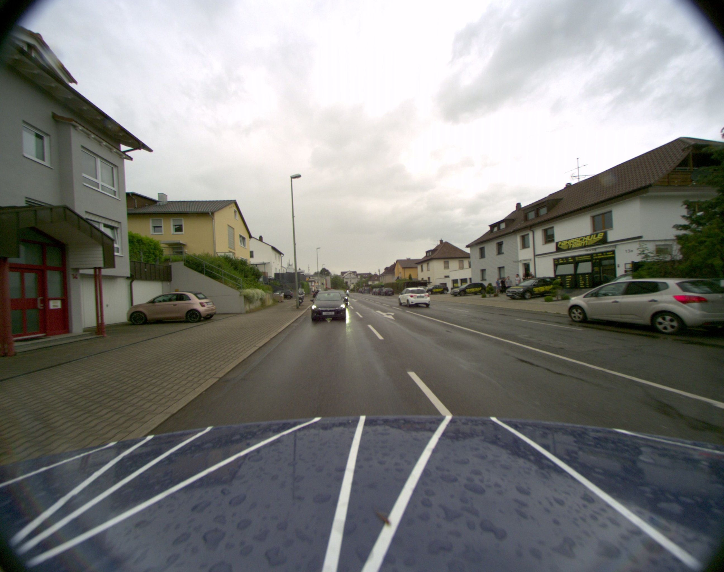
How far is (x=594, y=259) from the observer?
1865 centimetres

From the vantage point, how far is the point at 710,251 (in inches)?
344

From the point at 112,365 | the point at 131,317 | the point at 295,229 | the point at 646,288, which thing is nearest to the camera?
the point at 112,365

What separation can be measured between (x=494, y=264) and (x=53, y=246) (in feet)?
110

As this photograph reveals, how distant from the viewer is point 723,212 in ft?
28.8

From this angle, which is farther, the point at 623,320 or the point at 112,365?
the point at 623,320

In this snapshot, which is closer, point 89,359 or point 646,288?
point 89,359

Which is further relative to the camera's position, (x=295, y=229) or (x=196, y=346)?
(x=295, y=229)

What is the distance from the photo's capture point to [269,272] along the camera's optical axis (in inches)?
1814

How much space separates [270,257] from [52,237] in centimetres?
3928

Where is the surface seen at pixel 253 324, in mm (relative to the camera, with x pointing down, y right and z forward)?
(1676, -5140, 11907)

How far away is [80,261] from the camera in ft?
27.4

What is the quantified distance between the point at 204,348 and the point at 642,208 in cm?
2426

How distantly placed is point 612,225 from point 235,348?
79.6 ft

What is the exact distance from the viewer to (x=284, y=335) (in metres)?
9.32

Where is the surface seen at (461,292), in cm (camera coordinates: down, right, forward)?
(45, 1135, 2941)

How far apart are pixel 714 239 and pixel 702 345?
17.9ft

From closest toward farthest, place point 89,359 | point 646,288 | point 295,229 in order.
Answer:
point 89,359 → point 646,288 → point 295,229

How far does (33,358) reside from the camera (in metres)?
6.41

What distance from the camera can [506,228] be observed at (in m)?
29.2

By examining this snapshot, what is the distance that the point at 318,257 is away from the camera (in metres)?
53.9

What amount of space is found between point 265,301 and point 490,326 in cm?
1801

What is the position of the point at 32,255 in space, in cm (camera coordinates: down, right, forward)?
(-106, -1060, 815)
